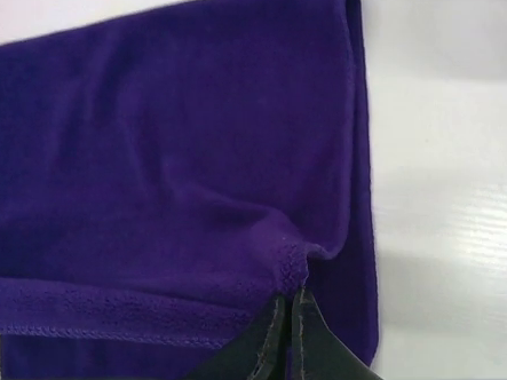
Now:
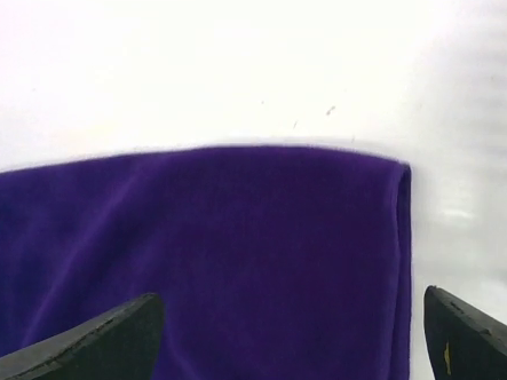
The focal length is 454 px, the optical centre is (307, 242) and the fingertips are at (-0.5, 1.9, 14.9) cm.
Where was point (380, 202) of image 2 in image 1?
[331, 9]
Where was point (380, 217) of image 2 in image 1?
[332, 21]
